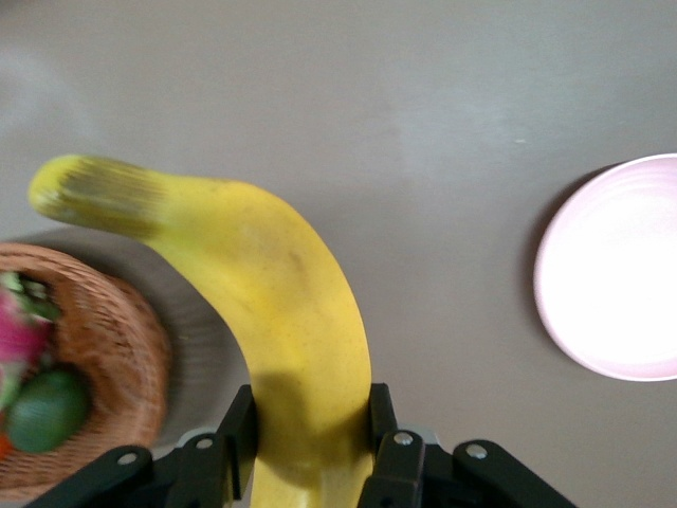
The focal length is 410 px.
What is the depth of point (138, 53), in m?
0.366
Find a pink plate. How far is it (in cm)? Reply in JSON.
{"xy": [605, 274], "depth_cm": 35.9}
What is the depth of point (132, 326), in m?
0.346
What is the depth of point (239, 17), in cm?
35.3
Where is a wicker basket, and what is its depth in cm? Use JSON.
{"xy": [109, 333], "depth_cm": 41.0}
